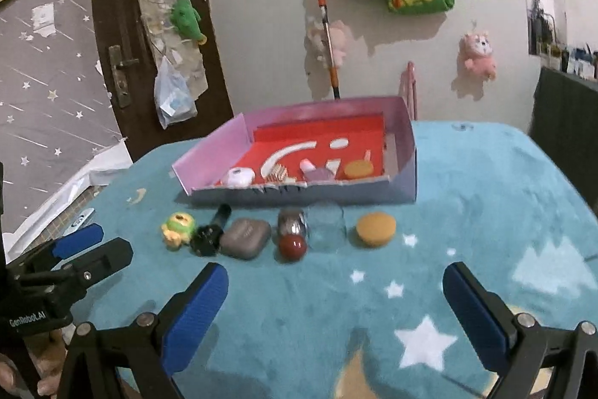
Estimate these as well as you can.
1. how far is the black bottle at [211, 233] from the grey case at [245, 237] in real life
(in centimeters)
Around 4.7cm
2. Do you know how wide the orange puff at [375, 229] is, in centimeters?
Around 3.9cm
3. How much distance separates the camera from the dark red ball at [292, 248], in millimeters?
Around 229mm
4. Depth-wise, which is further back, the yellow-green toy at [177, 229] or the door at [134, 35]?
The door
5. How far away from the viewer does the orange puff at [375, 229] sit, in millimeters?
Around 238mm
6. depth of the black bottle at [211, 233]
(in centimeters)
Around 26.1cm
